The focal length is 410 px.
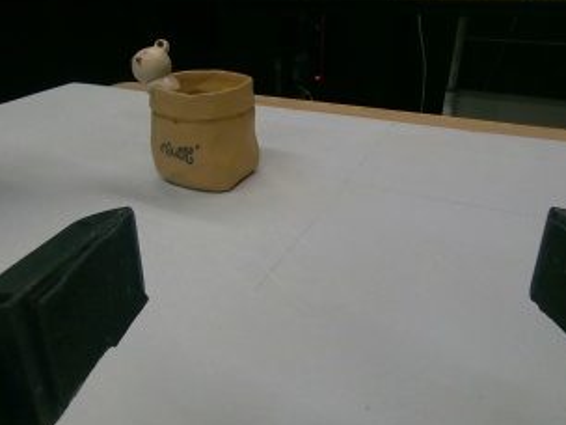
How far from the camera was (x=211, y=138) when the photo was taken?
29.0 centimetres

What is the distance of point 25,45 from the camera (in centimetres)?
123.9

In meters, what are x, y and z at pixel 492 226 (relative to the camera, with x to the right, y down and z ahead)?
(0.136, 0.009, 0.255)

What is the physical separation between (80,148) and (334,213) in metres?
0.277

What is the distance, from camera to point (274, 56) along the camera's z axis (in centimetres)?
167.2

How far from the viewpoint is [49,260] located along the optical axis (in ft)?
0.224

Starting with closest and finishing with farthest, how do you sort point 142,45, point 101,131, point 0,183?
1. point 0,183
2. point 101,131
3. point 142,45

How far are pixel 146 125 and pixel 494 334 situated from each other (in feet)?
1.317

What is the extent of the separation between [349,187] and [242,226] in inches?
3.62

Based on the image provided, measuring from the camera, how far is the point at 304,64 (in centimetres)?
200.9

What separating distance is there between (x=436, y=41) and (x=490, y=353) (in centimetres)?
161.4

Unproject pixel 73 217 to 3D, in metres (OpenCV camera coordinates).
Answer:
(-0.149, 0.003, 0.296)

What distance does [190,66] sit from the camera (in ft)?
5.021

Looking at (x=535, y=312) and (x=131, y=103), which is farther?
(x=131, y=103)

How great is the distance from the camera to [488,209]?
0.895 ft

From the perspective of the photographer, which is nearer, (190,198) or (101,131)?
(190,198)

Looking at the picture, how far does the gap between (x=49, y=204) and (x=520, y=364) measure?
0.322 metres

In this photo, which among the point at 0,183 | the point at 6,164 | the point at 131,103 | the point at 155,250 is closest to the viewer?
the point at 155,250

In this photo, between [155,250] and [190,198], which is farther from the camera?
[190,198]

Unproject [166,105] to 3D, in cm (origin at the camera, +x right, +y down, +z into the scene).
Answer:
(-8.1, -7.5, 28.8)

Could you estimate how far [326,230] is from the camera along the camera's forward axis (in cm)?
26.3

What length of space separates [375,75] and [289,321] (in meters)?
1.744

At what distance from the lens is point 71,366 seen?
68 mm
